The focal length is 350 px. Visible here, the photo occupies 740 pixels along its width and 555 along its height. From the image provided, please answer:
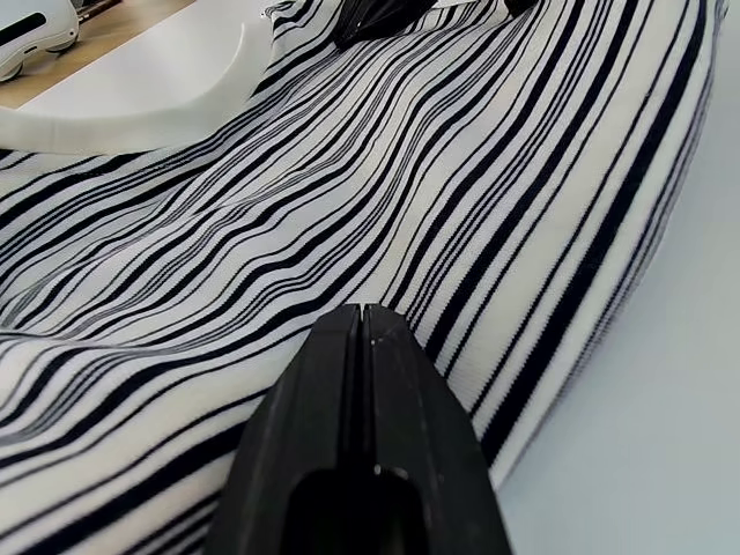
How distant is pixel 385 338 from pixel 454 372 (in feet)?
0.07

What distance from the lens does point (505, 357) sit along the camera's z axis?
0.08 meters

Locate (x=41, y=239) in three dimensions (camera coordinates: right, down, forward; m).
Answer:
(-0.151, -0.026, 0.158)

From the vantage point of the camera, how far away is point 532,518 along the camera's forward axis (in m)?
0.07

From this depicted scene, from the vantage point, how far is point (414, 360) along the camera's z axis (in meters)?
0.07

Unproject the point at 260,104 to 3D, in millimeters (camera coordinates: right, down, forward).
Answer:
(-64, -109, 198)

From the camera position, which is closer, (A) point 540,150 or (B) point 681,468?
(B) point 681,468

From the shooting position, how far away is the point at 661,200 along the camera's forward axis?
0.10m

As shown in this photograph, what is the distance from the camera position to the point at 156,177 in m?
0.17

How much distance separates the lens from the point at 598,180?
10.2cm

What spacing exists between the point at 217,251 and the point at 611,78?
0.501 feet

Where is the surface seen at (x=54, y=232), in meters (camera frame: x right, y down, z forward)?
(-0.145, -0.030, 0.159)

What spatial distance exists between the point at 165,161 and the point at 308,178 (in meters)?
0.09

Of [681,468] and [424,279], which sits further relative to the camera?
[424,279]

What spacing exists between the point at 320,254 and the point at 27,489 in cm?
9.4

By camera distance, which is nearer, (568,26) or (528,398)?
(528,398)

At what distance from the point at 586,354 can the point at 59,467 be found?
0.403 feet

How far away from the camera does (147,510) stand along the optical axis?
69 millimetres

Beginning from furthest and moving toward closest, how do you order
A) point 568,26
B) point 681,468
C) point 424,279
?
point 568,26, point 424,279, point 681,468

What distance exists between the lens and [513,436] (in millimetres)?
75

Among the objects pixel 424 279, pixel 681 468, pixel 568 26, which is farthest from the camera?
pixel 568 26

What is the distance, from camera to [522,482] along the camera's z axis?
0.243 feet

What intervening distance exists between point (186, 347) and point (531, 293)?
0.300 ft
